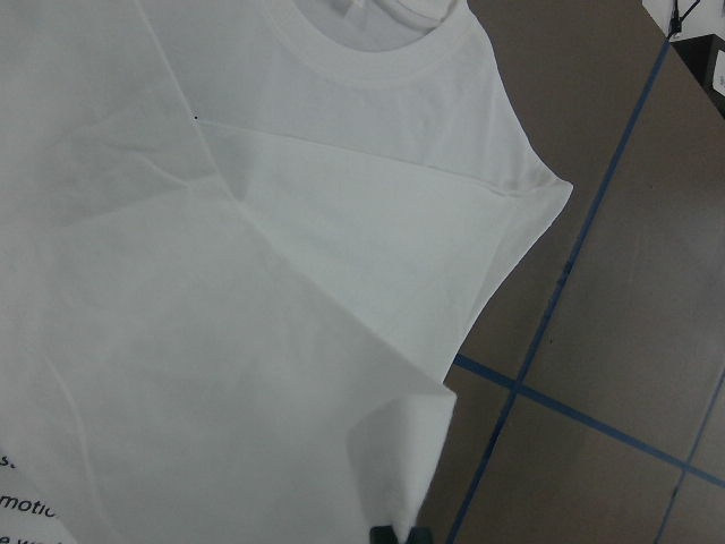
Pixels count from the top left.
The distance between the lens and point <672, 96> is 22.7 in.
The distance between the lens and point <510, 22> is 17.5 in.
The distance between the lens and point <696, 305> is 26.7 in.
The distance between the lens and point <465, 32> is 16.5 in.
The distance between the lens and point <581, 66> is 19.6 in.
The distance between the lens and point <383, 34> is 15.0 in.
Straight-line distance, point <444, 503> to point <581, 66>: 17.1 in.
